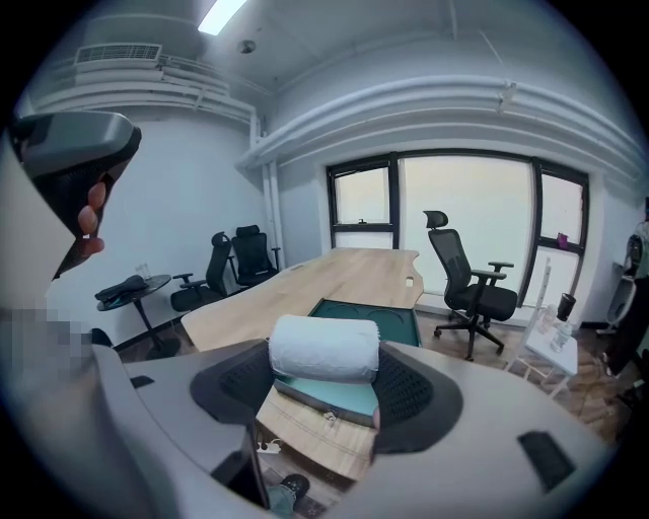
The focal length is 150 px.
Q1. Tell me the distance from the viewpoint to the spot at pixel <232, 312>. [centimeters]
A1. around 49.8 cm

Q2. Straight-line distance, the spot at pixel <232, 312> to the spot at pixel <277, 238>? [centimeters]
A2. around 183.3 cm

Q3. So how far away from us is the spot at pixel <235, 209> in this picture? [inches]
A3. around 77.3 in

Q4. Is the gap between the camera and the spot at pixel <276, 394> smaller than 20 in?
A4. yes

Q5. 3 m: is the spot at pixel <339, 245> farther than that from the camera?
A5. no

